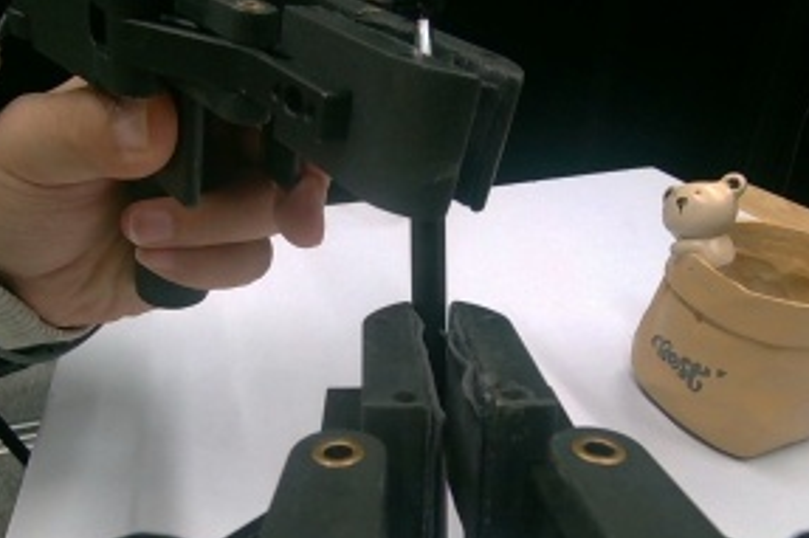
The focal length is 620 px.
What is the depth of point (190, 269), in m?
0.18
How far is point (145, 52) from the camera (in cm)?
11.9
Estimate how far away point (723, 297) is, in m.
0.23
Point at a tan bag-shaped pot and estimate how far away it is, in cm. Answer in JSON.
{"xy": [756, 328], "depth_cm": 22.6}
